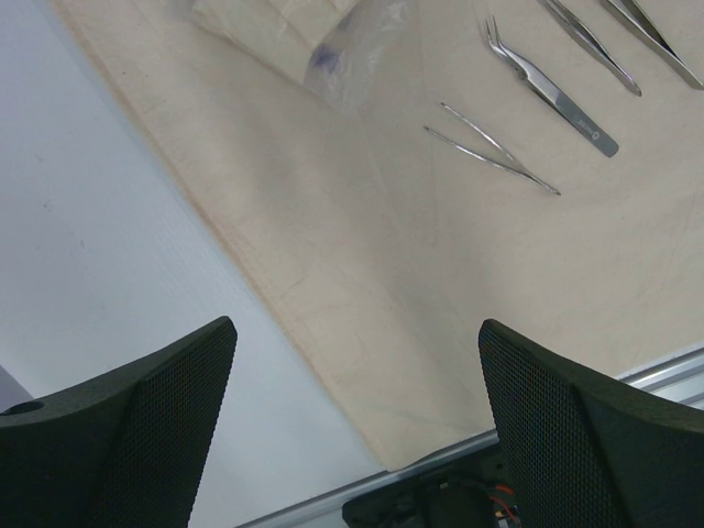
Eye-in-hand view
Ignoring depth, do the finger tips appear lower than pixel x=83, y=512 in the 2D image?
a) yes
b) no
b)
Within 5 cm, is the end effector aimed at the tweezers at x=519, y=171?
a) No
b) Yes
a)
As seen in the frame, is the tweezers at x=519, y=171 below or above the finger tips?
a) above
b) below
a)
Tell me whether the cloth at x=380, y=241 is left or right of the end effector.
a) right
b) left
a)
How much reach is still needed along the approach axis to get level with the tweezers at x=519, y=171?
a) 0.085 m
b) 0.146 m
b)
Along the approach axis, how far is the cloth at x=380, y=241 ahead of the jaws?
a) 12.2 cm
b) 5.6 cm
a)
